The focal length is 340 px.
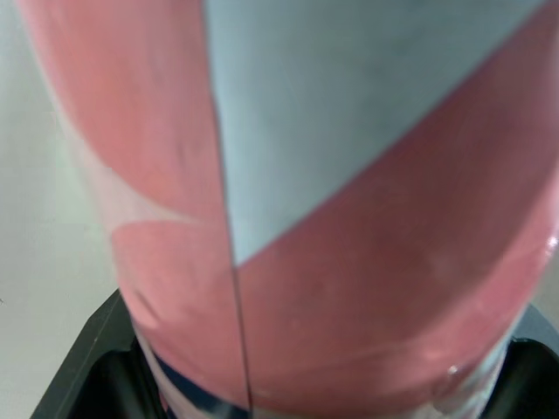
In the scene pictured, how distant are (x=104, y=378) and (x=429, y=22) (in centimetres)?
9.0

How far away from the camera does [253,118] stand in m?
0.06

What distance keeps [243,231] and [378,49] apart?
0.137 feet

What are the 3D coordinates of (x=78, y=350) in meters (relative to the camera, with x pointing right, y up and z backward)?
(-0.036, -0.025, -0.061)

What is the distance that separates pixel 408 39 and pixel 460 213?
1.41 inches

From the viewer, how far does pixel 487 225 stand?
2.89 inches

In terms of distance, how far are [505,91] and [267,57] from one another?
0.179ft

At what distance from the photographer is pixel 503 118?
76mm

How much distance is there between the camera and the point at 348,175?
0.208ft

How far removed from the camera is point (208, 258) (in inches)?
2.50

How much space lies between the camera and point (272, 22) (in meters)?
0.06

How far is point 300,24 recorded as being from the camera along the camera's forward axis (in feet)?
0.20

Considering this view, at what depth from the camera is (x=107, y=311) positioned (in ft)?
0.22

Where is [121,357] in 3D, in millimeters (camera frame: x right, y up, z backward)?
(-28, -27, -61)

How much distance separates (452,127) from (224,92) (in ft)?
0.15

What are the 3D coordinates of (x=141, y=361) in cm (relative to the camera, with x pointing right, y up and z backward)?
(-2.6, -2.8, -6.3)

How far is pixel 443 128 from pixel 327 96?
0.081ft

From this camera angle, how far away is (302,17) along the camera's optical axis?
6.2cm
